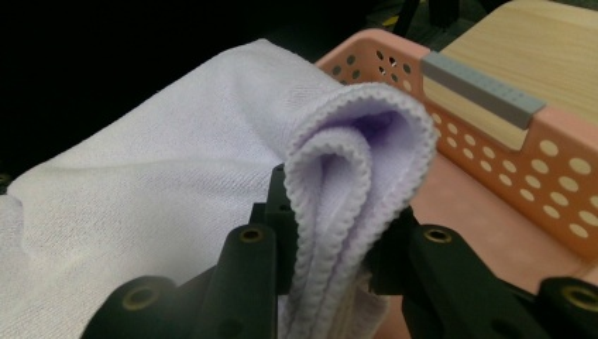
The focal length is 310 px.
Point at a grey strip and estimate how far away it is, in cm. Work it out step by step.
Pixel: (483, 88)
Edge pixels: (472, 102), (486, 75)
Span in the image = √((486 − 472)² + (102 − 75)²) = 30 px
Physical span ≈ 1.7 cm
Distance from the camera = focal length × physical span ÷ span in the image = 310 × 1.7 ÷ 30 = 17.6 cm
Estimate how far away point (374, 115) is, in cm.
7.7
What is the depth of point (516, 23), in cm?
29.4
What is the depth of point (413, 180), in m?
0.075
